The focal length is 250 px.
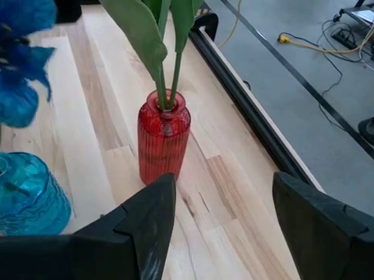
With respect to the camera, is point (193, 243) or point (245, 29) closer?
point (193, 243)

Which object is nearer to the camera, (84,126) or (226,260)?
(226,260)

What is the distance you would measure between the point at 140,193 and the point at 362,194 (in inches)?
67.27

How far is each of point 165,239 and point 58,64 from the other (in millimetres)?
429

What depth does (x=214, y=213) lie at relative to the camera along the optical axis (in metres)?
0.312

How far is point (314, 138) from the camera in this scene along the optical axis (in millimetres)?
1638

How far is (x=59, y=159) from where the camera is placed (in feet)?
1.080

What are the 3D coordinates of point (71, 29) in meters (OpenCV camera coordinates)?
(-0.217, -0.209, 0.488)

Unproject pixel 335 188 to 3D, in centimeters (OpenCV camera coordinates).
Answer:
(87.0, 28.4, 140.7)

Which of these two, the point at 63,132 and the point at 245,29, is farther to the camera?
the point at 245,29

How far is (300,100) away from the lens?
1865 mm

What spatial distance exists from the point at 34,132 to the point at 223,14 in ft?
8.412

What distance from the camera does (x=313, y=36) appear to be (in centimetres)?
252.4

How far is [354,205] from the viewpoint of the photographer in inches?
53.18

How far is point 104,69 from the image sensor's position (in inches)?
17.18

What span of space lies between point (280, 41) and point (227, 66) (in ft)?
7.248

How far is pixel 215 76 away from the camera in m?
0.468

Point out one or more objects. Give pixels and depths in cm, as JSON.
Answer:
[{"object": "red vase", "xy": [164, 148], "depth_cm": 25.0}]
